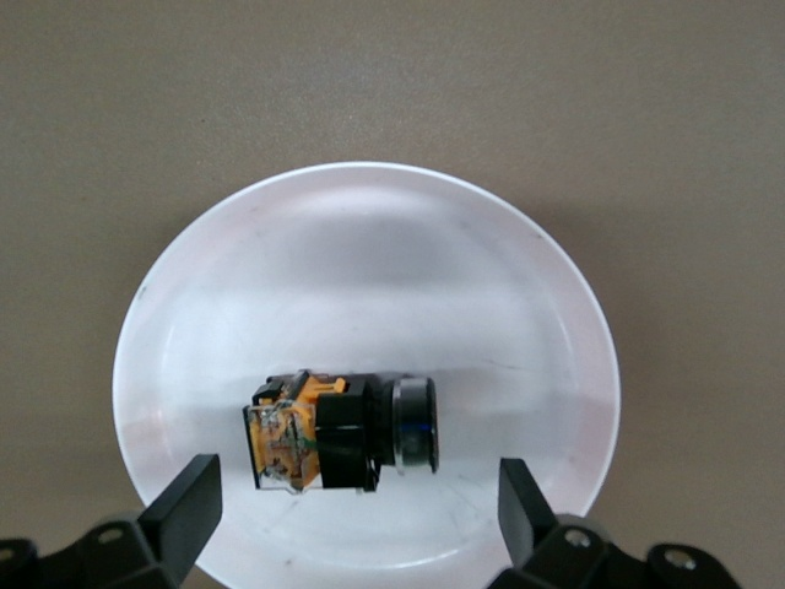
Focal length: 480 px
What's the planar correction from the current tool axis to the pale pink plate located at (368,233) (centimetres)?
right: 0.1 centimetres and up: 8.1 centimetres
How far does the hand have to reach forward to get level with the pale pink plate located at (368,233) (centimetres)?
1.9 centimetres
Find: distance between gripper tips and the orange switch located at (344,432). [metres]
0.016 metres
